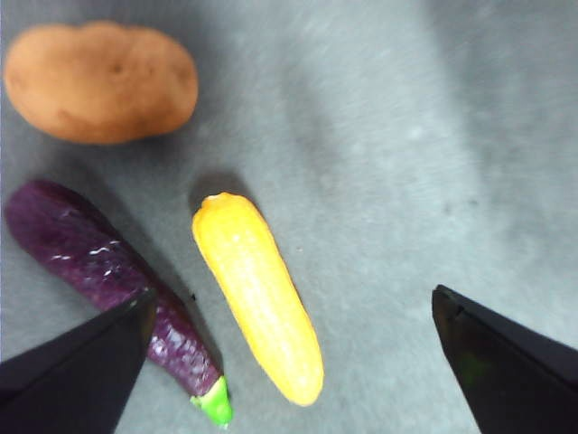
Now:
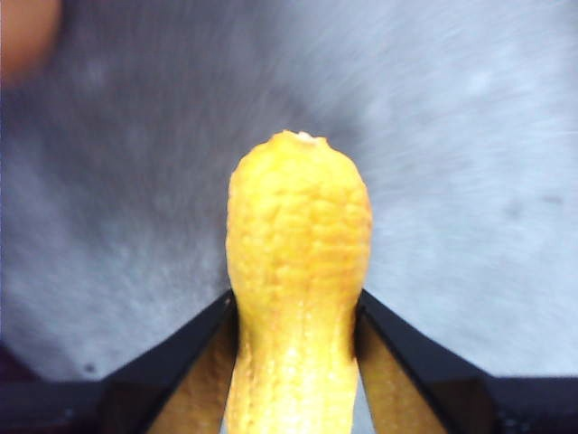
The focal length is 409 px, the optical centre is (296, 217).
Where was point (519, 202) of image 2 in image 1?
[449, 203]
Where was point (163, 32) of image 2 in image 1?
[237, 109]
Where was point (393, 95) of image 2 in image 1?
[365, 140]
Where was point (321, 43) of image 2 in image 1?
[322, 113]
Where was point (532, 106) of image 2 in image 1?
[450, 145]
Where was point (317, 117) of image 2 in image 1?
[322, 153]
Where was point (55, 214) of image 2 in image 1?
[178, 207]
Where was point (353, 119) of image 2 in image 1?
[343, 154]
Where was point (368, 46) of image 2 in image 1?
[349, 114]
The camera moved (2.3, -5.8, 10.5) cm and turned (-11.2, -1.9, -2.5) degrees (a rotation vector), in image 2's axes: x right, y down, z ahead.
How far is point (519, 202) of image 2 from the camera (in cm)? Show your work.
Match in image 1: (449, 203)
Lens distortion: small
Without the rotation = (449, 203) rotated by (11.2, 1.9, 2.5) degrees = (471, 128)
Disparity in y = 128 − 202 = -74 px
Pixels from centre = 128 − 217 = -89 px
Depth = (focal length × move down − pixels from centre × move ahead) ÷ disparity = (409 × (-5.8) − (-89) × 10.5) ÷ (-74) = (-2372.2 − (-934.5)) ÷ (-74) = -1437.7 ÷ (-74) = 19.4 cm
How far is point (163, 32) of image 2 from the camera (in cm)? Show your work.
Match in image 1: (237, 109)
Lens distortion: small
Without the rotation = (237, 109) rotated by (11.2, 1.9, 2.5) degrees = (254, 16)
Disparity in x = 254 − 163 = 91 px
Pixels from centre = 254 − 296 = -42 px
Depth = (focal length × move right − pixels from centre × move ahead) ÷ disparity = (409 × 2.3 − (-42) × 10.5) ÷ 91 = (940.7 − (-441)) ÷ 91 = 1381.7 ÷ 91 = 15.2 cm
